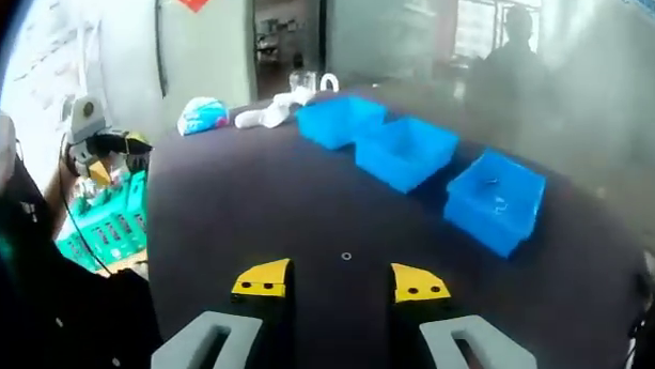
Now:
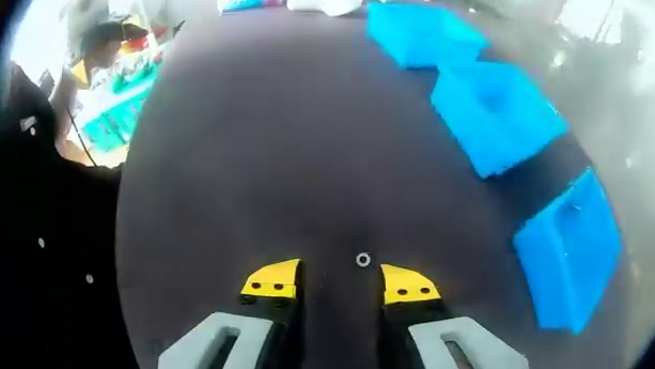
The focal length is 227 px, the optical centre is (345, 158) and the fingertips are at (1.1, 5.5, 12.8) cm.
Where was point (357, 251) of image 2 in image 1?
[340, 252]
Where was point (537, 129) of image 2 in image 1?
[437, 150]
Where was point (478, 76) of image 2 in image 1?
[383, 135]
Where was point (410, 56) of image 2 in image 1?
[335, 140]
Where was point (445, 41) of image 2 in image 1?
[356, 119]
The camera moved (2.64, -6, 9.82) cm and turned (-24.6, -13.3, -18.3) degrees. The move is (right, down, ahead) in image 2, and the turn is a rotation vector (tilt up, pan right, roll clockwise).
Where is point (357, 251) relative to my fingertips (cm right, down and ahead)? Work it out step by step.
Match in image 1: (340, 252)
Lens distortion: small
Corrected for the turn = (340, 252) rotated by (24.6, 13.3, 18.3) degrees = (379, 154)
Disparity in y = 154 - 251 = -97 px
Pixels from centre = 154 - 158 = -4 px
Depth = (focal length * move down - pixels from centre * move ahead) / disparity = (227 * (-6) - (-4) * 9.82) / (-97) = (-1362 - (-39.28)) / (-97) = -1322.72 / (-97) = 13.6 cm
Right of the camera ~ 0.7 cm
Down from the camera ~ 6.0 cm
Offset = (right, down, depth) - fingertips = (0.7, 6.0, 13.6) - (1.1, 5.5, 12.8) = (-0.4, 0.5, 0.8) cm
Between the fingers? maybe
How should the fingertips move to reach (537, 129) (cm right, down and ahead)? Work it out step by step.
Match in image 1: (437, 150)
Lens distortion: too large to triangulate
Estimated depth ~ 20.9 cm
Right of the camera ~ 24.3 cm
Down from the camera ~ -3.6 cm
Offset = (right, down, depth) - fingertips = (24.3, -3.6, 20.9) - (1.1, 5.5, 12.8) = (23.2, -9.1, 8.1) cm
Between the fingers? no
